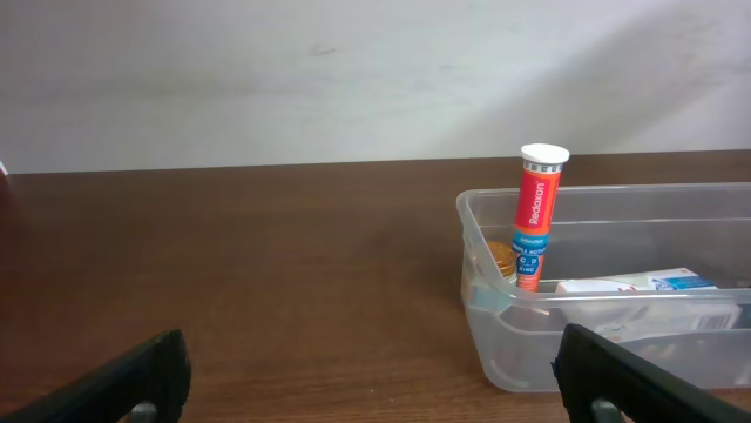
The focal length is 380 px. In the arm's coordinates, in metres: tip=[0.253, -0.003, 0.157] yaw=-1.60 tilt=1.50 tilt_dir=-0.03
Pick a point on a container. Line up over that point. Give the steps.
Container: at (640, 228)
Where the gripper would land: below the picture
Gap right in the picture ≈ 0.228 m
Gap up in the picture ≈ 0.211 m
Picture right, in the arm's axes = (cos(yaw), sin(yaw)) = (cos(-1.60), sin(-1.60)) = (-0.029, -1.000)
Picture up, in the arm's axes = (-sin(yaw), cos(yaw)) = (1.000, -0.029)
Move = gap right × picture right + gap up × picture up = 0.228 × (-0.029, -1.000) + 0.211 × (1.000, -0.029) = (0.204, -0.234) m
Target = tip + move = (0.253, -0.003) + (0.204, -0.234) = (0.457, -0.237) m
Length of the move = √(0.204² + (-0.234)²) = 0.310 m
Lined up to begin with (within 0.02 m)? 0.310 ≥ 0.02, so no
